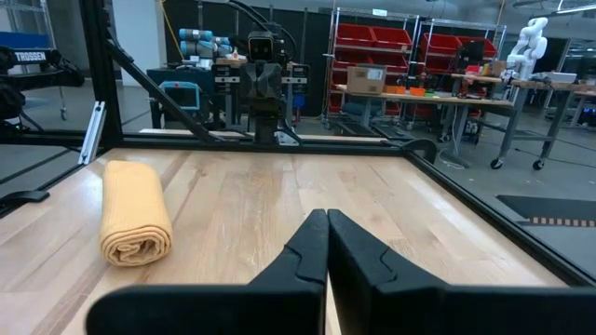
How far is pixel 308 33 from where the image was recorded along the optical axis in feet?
12.490

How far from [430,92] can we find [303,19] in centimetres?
181.1

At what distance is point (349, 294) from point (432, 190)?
58.1cm

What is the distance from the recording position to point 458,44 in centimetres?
378.1

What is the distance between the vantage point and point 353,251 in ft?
0.238

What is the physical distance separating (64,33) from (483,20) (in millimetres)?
5682

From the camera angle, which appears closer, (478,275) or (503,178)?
(478,275)

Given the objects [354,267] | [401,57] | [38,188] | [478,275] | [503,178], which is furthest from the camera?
[401,57]

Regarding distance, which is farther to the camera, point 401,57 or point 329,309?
point 401,57

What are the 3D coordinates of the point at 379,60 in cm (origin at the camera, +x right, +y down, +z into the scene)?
(102.4, -139.5, 383.2)

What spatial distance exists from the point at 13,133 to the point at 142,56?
168.82 inches

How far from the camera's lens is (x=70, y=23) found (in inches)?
155.88

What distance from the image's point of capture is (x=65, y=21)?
3949 millimetres

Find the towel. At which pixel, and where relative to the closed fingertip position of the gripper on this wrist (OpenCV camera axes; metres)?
[135, 219], offset (-0.200, 0.039, 0.237)

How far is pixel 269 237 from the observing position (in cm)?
41.2

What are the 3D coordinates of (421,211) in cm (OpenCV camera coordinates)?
(20.8, 7.2, 51.1)

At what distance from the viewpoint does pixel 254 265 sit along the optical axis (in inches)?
14.02

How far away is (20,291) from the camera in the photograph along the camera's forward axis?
11.60 inches
